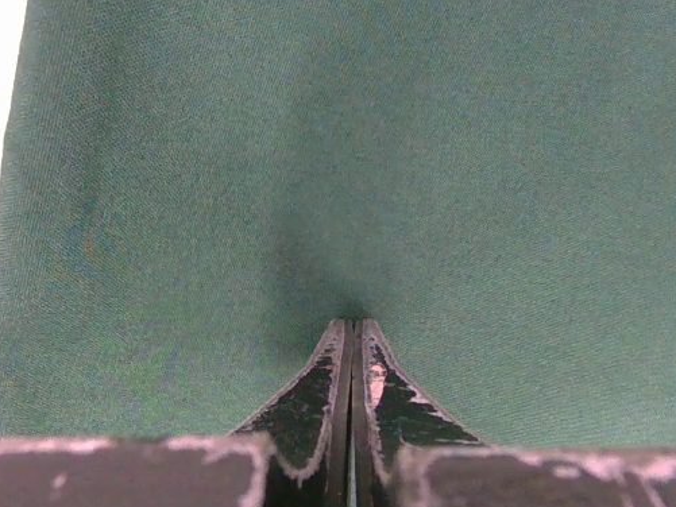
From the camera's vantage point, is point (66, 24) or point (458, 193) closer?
point (66, 24)

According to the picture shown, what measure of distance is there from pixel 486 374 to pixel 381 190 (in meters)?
0.06

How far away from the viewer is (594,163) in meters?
0.14

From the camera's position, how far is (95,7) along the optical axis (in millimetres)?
120

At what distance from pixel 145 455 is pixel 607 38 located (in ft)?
0.44

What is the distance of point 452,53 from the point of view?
0.421 ft

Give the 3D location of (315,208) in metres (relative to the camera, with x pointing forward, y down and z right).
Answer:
(0.139, -0.011, -0.005)

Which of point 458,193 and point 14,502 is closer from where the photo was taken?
point 14,502

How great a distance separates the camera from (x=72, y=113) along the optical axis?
12.7 centimetres

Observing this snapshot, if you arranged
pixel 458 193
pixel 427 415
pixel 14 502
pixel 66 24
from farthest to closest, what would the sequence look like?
pixel 458 193, pixel 66 24, pixel 427 415, pixel 14 502

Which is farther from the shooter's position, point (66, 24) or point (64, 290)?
point (64, 290)

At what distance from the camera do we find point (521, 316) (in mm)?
155

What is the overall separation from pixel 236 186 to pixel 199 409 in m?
0.06

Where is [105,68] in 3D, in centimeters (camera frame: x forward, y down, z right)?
(12.4, -3.9, -4.8)

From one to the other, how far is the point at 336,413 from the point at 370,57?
0.08 meters

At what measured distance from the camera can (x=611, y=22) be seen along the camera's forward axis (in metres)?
0.13

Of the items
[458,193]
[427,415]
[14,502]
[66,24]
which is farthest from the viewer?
[458,193]

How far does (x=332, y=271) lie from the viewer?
146mm

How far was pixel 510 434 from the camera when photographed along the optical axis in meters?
0.17

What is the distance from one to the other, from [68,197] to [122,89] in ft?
0.09

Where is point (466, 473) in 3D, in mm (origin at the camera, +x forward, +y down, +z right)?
(31, 12, 7)

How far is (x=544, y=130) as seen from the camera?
0.14 meters

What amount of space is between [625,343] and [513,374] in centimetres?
3.3
